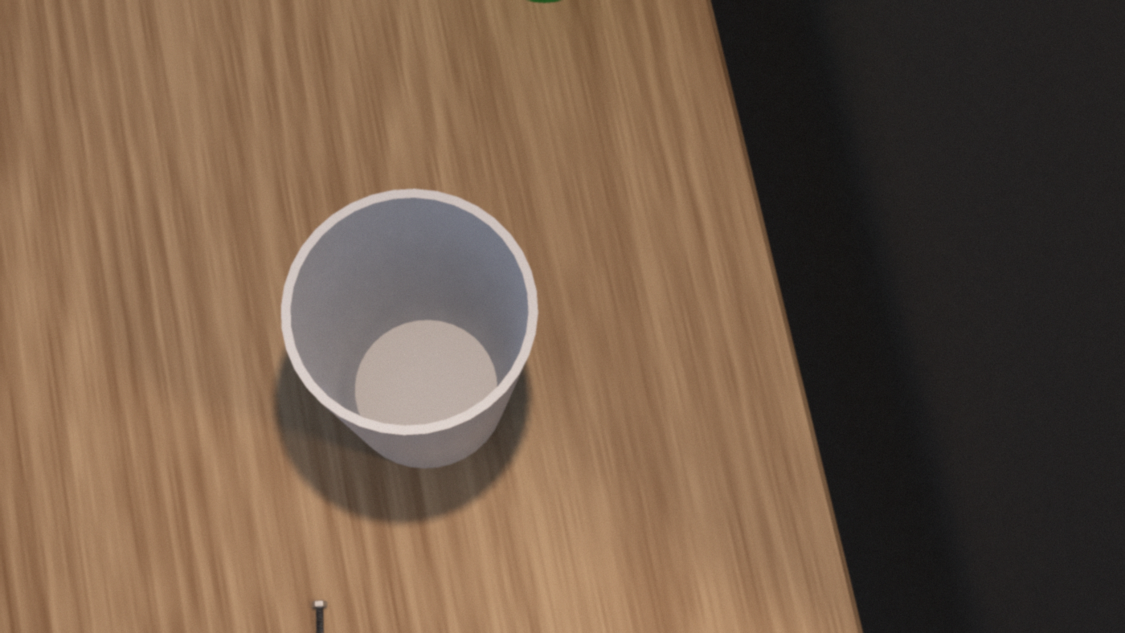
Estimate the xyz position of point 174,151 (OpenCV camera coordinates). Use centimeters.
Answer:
(-14.6, -6.2, 84.2)

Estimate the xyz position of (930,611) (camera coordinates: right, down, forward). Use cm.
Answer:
(14.3, 11.5, 87.1)

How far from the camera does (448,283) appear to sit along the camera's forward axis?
0.786 meters

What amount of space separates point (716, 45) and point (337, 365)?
196mm

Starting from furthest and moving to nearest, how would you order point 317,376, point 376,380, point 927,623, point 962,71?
point 927,623
point 376,380
point 317,376
point 962,71

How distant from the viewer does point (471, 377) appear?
81.3 cm

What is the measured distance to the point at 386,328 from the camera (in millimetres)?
815

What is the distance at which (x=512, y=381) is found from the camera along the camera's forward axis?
711 millimetres

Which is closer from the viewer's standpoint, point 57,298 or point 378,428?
point 378,428

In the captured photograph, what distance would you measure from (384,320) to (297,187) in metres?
0.067

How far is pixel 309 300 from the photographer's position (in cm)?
73.9

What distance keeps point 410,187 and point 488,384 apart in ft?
0.272

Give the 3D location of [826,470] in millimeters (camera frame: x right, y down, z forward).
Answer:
(124, 72, 1050)

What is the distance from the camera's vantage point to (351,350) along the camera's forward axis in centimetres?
80.0

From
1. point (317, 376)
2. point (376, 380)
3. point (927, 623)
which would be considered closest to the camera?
point (317, 376)

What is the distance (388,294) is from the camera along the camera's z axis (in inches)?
31.17

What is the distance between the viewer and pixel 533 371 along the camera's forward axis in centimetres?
81.8

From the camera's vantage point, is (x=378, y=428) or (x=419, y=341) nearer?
(x=378, y=428)

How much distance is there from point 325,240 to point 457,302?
3.25 inches

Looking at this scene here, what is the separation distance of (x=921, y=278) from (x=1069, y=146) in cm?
20.1

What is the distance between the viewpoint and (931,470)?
819 millimetres

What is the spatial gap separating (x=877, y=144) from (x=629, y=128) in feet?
0.318
